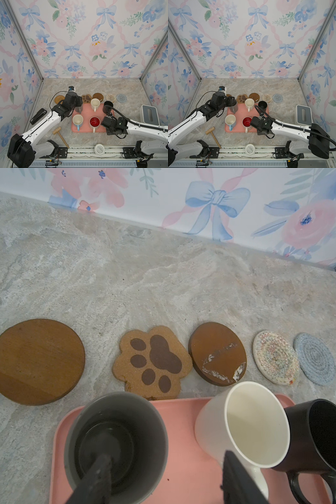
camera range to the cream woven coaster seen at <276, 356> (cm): 40.8
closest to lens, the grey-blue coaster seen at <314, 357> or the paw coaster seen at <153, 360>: paw coaster
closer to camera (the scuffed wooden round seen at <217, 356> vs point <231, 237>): scuffed wooden round seen at <217, 356>
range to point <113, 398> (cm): 18.6
